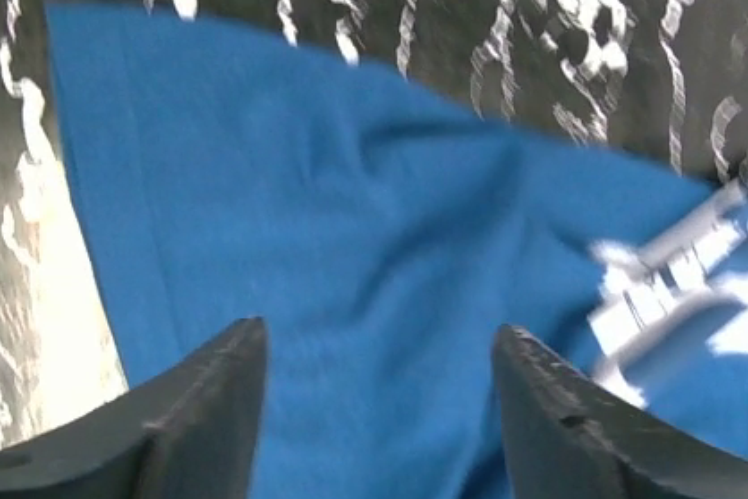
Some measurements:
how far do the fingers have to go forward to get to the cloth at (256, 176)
Roughly 13.6 cm
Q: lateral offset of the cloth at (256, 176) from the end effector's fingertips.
5.6 cm left
